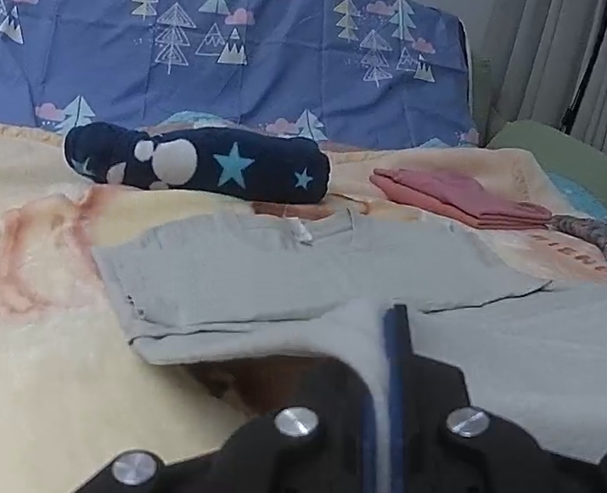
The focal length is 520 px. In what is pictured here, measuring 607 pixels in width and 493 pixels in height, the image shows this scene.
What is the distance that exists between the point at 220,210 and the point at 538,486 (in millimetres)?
589

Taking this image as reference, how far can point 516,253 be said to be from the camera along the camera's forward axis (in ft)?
2.22

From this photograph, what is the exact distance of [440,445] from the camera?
83 millimetres

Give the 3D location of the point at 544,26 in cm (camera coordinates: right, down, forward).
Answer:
(84.6, -77.3, 158.7)

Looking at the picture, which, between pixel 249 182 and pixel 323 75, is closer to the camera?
pixel 249 182

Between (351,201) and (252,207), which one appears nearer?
(252,207)

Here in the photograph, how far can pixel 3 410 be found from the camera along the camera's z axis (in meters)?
0.30

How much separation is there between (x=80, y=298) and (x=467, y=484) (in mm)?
417

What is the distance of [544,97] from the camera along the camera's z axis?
1637mm

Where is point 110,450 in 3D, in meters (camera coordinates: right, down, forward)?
(-0.125, 0.131, 0.299)

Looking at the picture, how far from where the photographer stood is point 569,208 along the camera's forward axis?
1.10 m

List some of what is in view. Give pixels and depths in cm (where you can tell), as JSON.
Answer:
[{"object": "dark blue star-patterned roll", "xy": [198, 164], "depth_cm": 66.8}, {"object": "light grey t-shirt", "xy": [308, 274]}]

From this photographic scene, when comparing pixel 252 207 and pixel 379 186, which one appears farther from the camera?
pixel 379 186

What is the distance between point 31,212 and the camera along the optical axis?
1.698 feet

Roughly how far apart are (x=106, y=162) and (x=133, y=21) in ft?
2.39

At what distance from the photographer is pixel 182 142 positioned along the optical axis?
0.67 m

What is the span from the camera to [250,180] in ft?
2.24

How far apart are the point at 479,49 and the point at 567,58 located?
0.39 m
